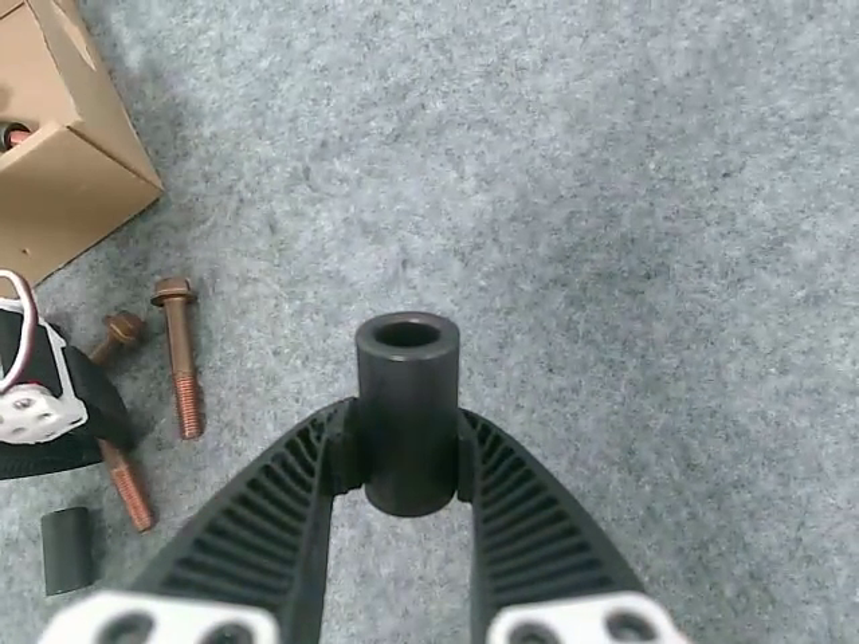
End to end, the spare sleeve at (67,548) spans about 3.4 cm.
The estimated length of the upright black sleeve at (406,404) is 4.3 cm.
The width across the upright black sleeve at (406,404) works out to 1.9 cm.
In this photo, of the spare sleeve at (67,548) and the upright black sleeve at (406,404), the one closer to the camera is the upright black sleeve.
